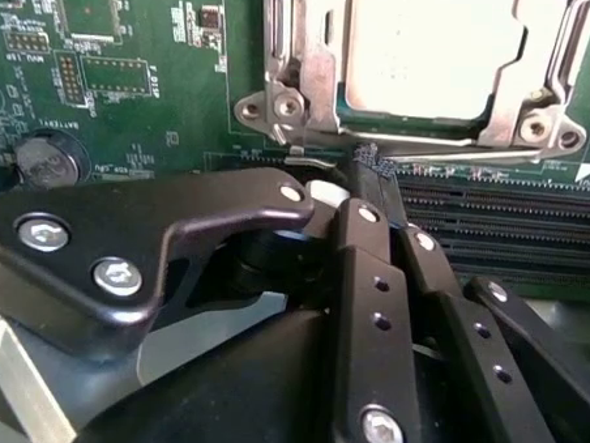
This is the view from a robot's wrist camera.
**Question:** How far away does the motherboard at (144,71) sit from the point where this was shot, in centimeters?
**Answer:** 15.3cm

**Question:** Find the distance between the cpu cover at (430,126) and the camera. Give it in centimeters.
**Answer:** 14.6cm

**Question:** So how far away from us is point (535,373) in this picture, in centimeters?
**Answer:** 10.0cm

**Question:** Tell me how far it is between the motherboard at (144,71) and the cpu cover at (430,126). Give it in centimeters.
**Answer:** 8.5cm

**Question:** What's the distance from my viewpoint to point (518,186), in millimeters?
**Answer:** 157mm

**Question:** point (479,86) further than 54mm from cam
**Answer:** yes

